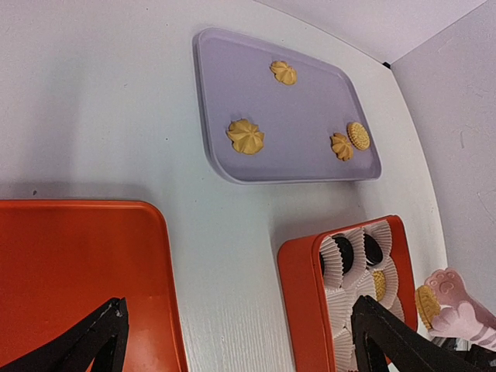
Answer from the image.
Q: Would tapping the lid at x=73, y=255 from the right move it closer to the middle of the image? Return JSON.
A: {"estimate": "no"}
Q: After a top-bottom mirror of this image, would the lid sit in the right or left half? Return JSON.
A: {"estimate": "left"}
